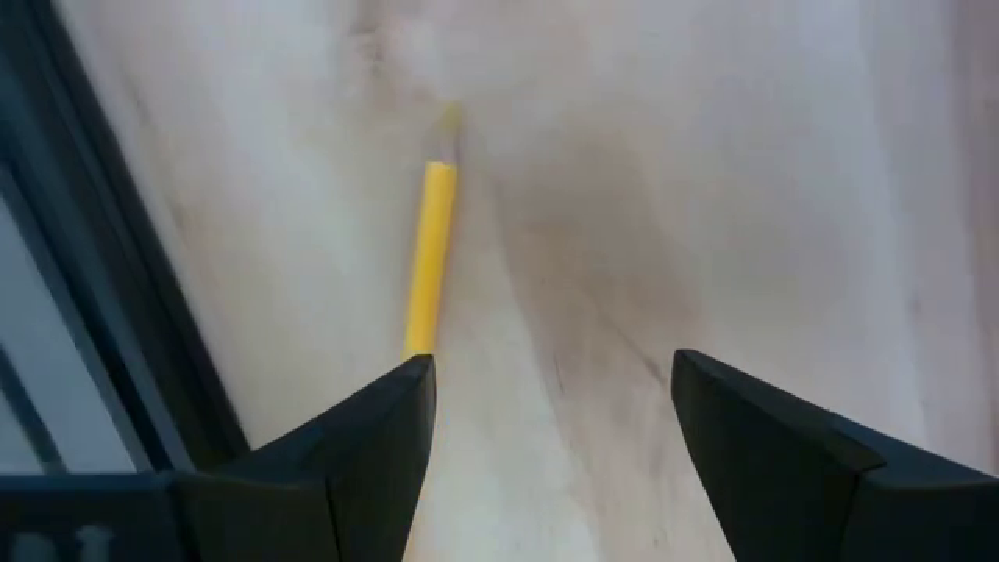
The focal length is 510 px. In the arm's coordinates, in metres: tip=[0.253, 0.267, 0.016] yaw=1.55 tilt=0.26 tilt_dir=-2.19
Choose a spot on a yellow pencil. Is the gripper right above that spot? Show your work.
Yellow pencil: at (442, 164)
Spot straight below the gripper: (562, 343)
Gap right in the picture: about -0.029 m
Gap up in the picture: about 0.045 m
Picture right, in the arm's axes = (cos(yaw), sin(yaw)) = (cos(1.55), sin(1.55)) = (0.021, 1.000)
Picture up, in the arm's axes = (-sin(yaw), cos(yaw)) = (-1.000, 0.021)
Move = gap right * picture right + gap up * picture up = -0.029 * (0.021, 1.000) + 0.045 * (-1.000, 0.021) = (-0.046, -0.028) m
Target = tip + move = (0.253, 0.267) + (-0.046, -0.028) = (0.207, 0.239) m
Length of the move = sqrt((-0.046)^2 + (-0.028)^2) = 0.054 m
Lined up (within 0.02 m)? 0.054 >= 0.02, so no
